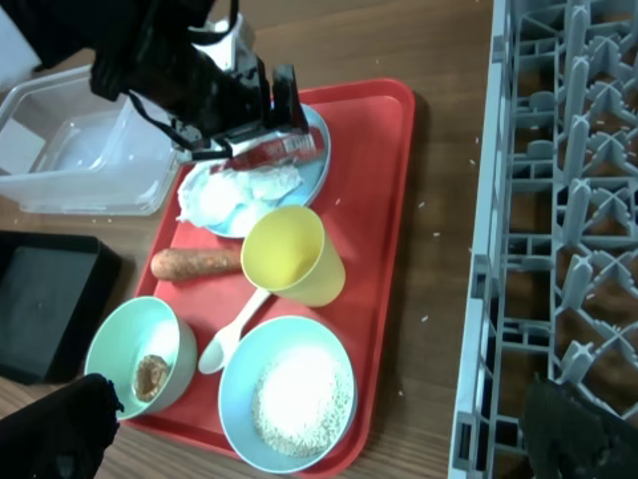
Question: Along the line the hand is pointing, how far ahead of the fingertips does the cup lie?
(A) 28.5 cm (B) 43.3 cm (C) 12.3 cm (D) 18.7 cm
Answer: A

Question: Is the cup left or right of the robot hand?
(A) left (B) right
Answer: A

